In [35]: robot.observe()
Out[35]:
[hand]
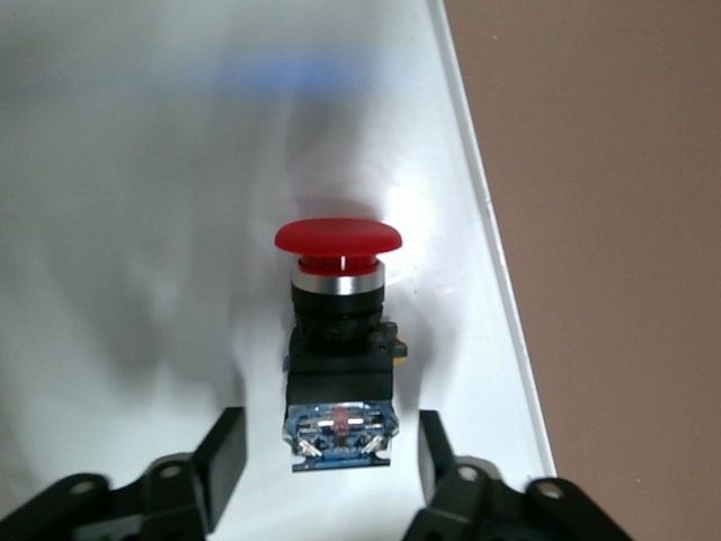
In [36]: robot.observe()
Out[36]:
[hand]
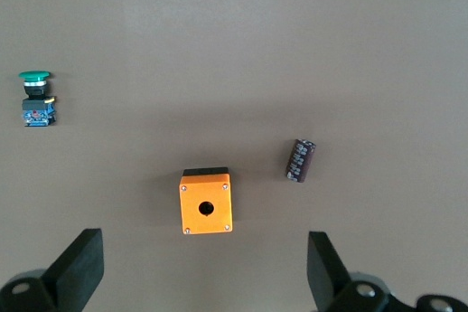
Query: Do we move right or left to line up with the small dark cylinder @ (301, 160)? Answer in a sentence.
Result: I'm going with right.
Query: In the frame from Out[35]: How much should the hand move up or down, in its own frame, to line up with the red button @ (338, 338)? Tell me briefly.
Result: Target offset 3.8cm up.
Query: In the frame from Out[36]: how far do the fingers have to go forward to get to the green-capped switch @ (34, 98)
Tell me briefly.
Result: 34.3cm ahead.
